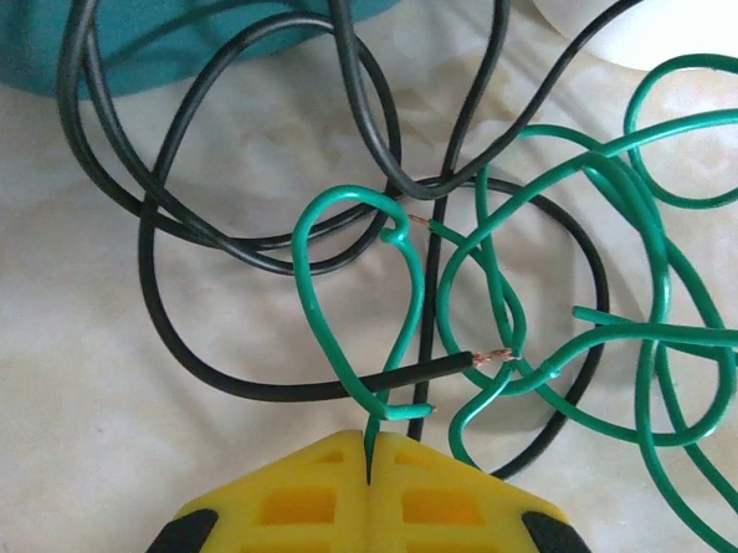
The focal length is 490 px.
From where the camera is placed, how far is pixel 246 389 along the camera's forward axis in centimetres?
9.6

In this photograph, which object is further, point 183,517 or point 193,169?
point 193,169

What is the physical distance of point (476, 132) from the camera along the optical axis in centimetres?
14.1

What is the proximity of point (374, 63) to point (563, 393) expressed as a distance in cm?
9.6

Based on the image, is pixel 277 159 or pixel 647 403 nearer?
pixel 647 403

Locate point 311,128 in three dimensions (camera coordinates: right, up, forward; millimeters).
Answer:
(-16, 41, 135)

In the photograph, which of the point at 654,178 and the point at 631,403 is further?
the point at 654,178

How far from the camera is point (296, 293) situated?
0.393 feet

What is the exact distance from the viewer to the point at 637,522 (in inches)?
4.46

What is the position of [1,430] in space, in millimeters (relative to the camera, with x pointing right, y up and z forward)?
(-79, -33, 102)

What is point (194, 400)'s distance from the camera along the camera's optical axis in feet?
0.36

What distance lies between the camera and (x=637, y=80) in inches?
6.10

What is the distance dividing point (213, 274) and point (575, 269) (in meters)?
0.10

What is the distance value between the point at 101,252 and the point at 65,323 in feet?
0.06

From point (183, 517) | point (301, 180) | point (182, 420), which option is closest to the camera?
point (183, 517)

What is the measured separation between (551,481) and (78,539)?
0.340 feet

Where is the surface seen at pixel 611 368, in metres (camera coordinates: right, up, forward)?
(0.062, -0.023, 0.124)

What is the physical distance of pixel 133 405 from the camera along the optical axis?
0.11 m

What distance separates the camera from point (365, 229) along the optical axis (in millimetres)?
128

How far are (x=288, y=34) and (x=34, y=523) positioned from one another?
128mm

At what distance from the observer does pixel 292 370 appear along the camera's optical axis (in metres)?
0.11

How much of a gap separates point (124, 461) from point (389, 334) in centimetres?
6.5

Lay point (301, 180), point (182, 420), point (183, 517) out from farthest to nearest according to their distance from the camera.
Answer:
point (301, 180) > point (182, 420) > point (183, 517)
